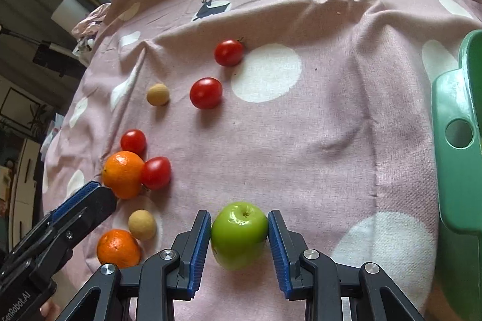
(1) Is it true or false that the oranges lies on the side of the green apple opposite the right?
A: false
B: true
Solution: B: true
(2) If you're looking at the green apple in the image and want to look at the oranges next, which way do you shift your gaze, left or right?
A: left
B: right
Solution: A: left
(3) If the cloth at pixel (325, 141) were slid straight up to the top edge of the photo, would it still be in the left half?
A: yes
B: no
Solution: B: no
